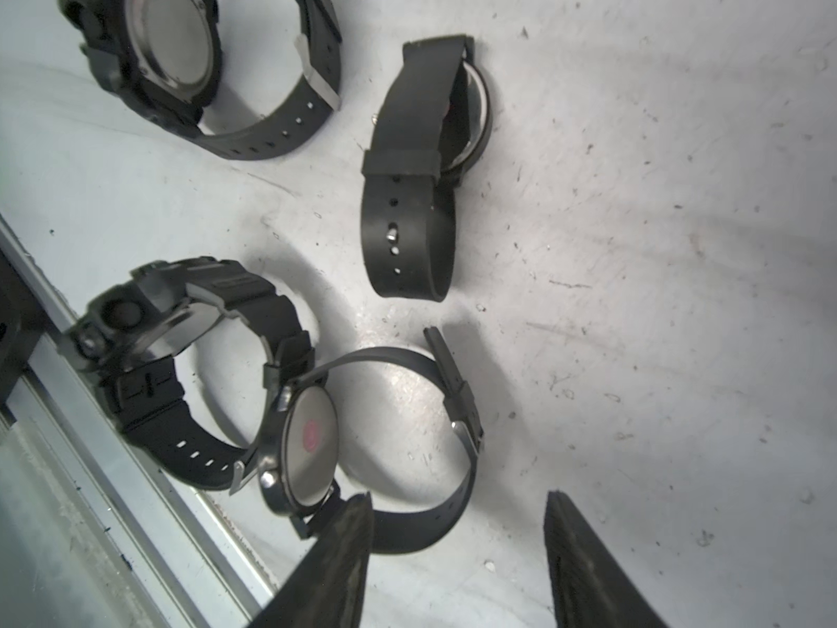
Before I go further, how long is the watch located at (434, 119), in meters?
0.084 m
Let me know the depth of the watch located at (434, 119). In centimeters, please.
10.0 cm
